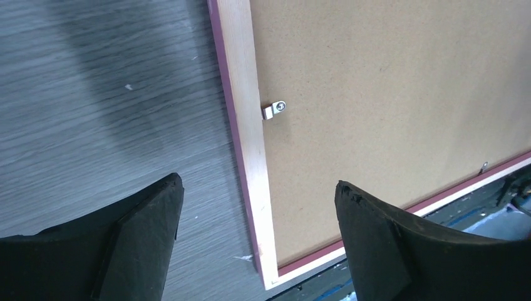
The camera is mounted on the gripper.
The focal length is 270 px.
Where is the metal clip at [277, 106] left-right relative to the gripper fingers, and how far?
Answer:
0.011 m right
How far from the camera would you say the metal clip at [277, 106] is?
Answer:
0.170 m
